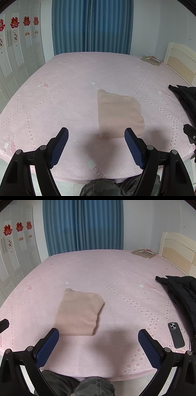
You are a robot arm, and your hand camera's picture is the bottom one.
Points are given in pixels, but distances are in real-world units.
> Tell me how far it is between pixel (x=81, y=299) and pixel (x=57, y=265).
798 mm
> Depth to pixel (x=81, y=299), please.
456 mm
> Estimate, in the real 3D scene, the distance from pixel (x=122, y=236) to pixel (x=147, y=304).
1958 mm
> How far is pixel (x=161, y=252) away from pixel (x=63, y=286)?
1835 mm
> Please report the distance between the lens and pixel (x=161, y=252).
1337 mm
